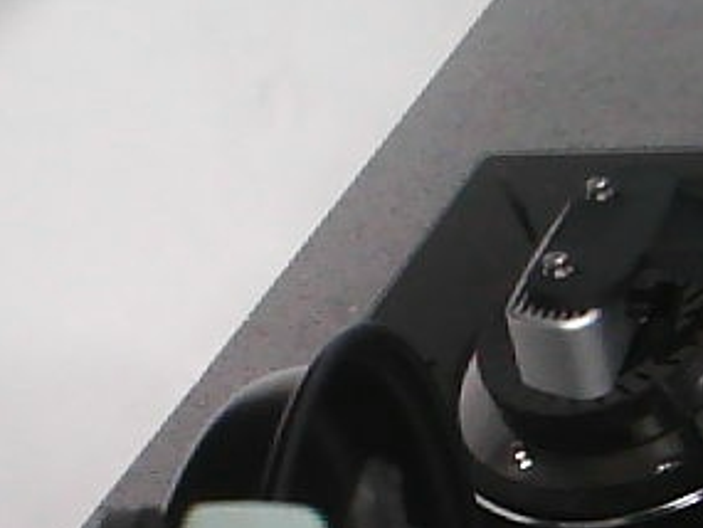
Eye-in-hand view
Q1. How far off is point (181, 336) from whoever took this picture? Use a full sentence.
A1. Point (181, 336) is at a depth of 27.8 inches.

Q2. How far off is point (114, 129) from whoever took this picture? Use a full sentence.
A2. Point (114, 129) is at a depth of 26.1 inches.

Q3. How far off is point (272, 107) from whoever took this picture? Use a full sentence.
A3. Point (272, 107) is at a depth of 29.4 inches.

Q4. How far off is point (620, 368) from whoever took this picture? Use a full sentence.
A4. Point (620, 368) is at a depth of 12.0 inches.

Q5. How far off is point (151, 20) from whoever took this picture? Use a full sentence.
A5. Point (151, 20) is at a depth of 26.6 inches.

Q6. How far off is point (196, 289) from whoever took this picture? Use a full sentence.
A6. Point (196, 289) is at a depth of 28.0 inches.

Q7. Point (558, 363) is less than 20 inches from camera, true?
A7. yep

